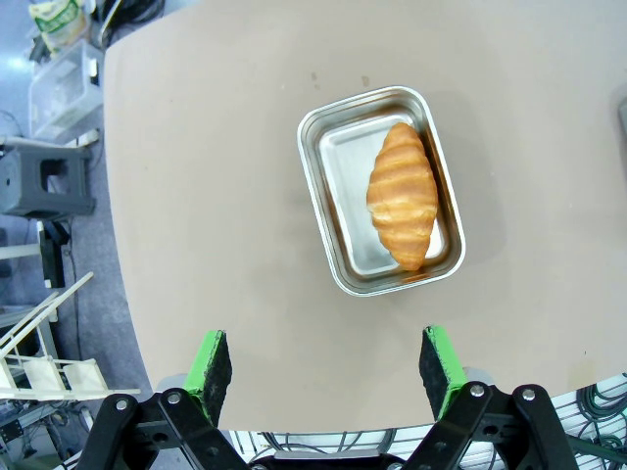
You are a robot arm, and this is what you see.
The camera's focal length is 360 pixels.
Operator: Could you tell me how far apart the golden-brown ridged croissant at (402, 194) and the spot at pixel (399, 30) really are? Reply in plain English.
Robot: The golden-brown ridged croissant at (402, 194) and the spot at pixel (399, 30) are 7.8 in apart.
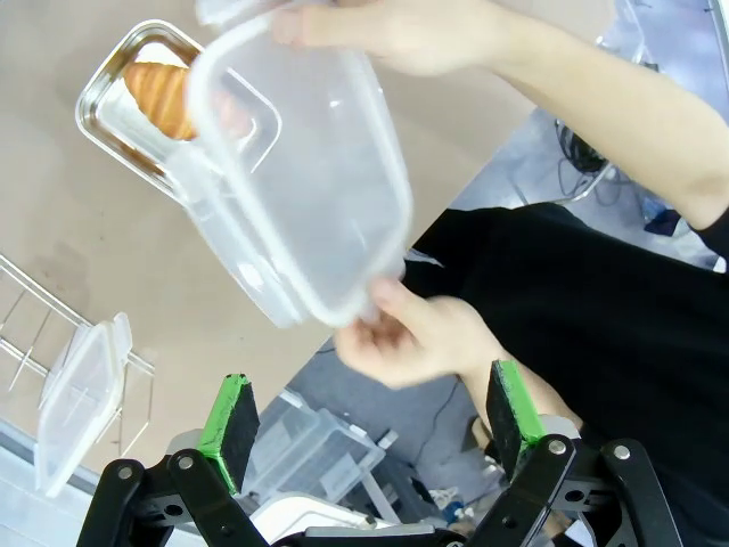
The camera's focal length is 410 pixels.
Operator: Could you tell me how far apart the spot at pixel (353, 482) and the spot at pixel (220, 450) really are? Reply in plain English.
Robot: The spot at pixel (353, 482) and the spot at pixel (220, 450) are 78.7 in apart.
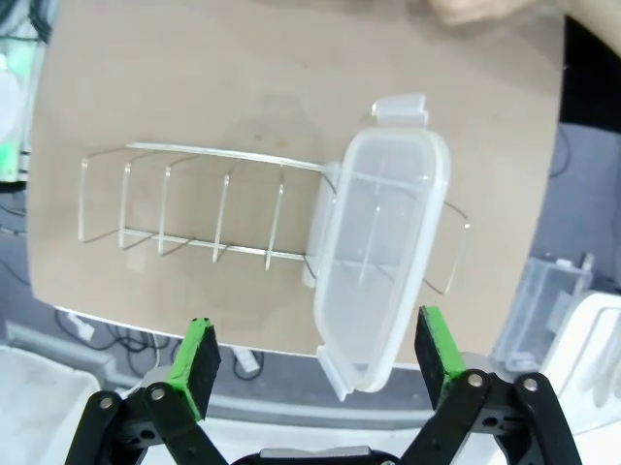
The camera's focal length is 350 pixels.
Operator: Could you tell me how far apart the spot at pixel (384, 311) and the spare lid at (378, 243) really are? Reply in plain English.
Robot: The spot at pixel (384, 311) and the spare lid at (378, 243) are 1.8 in apart.
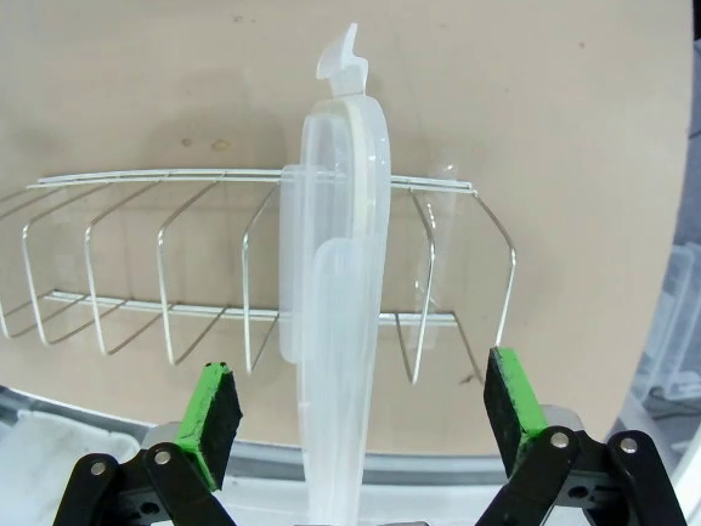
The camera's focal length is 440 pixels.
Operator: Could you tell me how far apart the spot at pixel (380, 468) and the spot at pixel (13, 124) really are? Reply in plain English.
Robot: The spot at pixel (380, 468) and the spot at pixel (13, 124) are 59.8 in apart.
